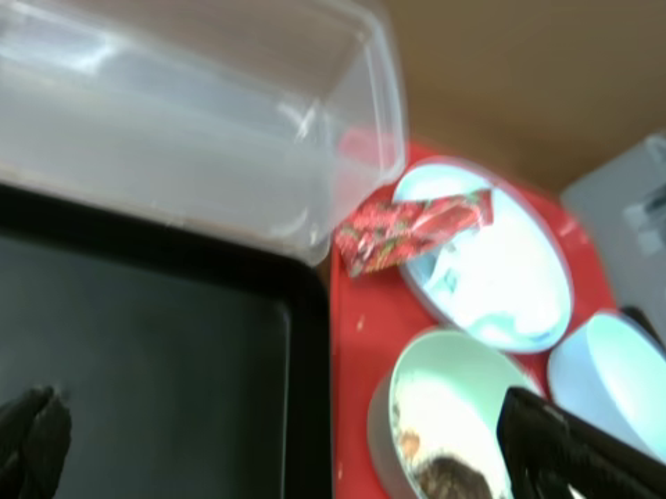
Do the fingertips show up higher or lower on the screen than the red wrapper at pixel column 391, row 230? lower
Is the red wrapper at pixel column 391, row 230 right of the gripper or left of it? right
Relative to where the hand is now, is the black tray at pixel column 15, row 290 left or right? left
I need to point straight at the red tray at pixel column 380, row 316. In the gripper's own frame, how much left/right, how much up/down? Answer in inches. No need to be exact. 3 inches to the right; 5 inches down
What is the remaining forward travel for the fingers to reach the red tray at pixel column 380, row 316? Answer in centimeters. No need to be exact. 20 centimeters
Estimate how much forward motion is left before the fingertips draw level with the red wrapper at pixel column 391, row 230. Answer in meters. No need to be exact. 0.23 meters
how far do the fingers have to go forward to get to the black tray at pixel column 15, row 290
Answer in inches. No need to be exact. 5 inches
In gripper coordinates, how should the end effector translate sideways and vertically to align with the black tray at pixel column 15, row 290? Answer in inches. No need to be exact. 6 inches to the left; 2 inches down
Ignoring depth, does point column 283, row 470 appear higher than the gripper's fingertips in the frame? no
